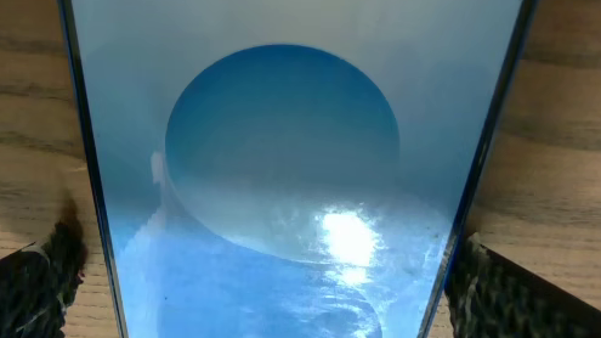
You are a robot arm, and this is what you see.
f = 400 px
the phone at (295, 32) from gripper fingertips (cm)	5.7
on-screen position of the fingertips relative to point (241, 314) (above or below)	above
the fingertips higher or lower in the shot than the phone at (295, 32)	lower
